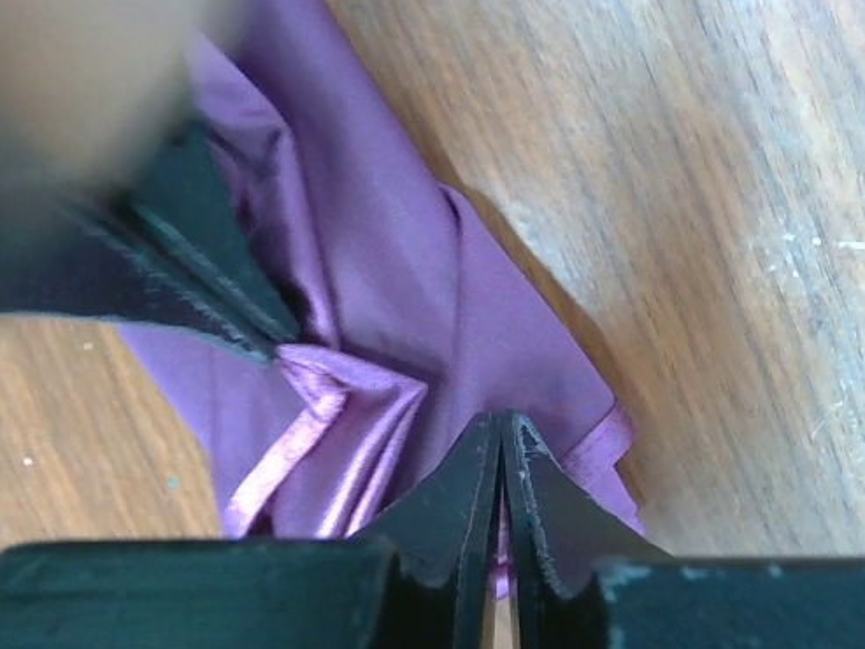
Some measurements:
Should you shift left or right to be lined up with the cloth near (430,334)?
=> left
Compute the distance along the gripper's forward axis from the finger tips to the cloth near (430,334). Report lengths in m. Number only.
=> 0.026
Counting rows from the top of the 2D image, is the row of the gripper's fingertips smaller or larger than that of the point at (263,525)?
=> smaller
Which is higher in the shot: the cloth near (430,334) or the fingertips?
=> the cloth near (430,334)
